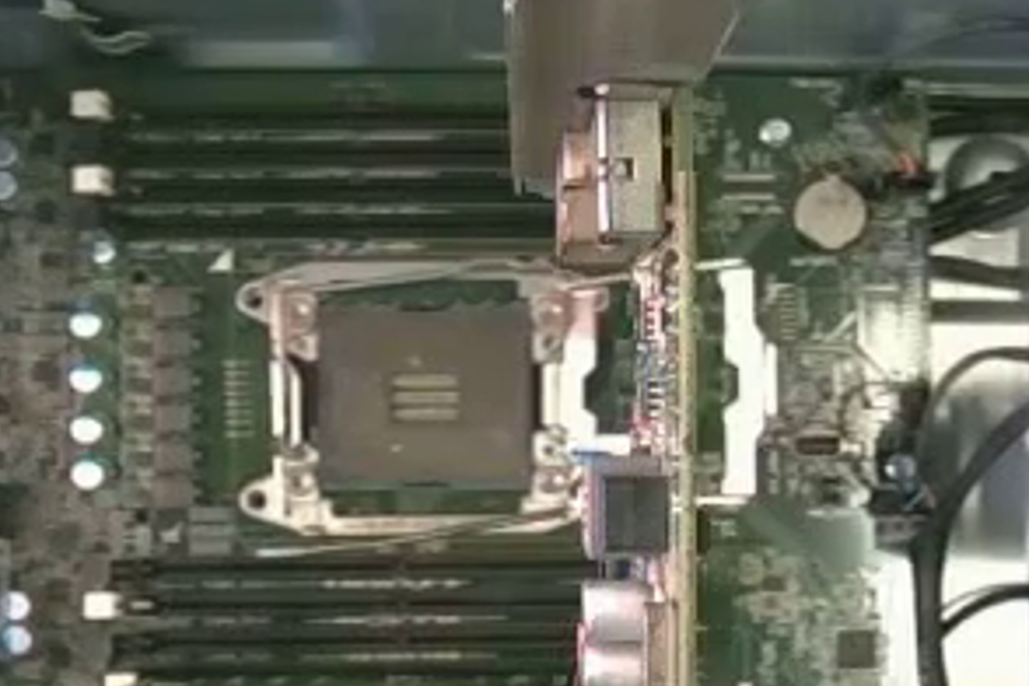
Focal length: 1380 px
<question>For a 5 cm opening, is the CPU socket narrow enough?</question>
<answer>No.</answer>
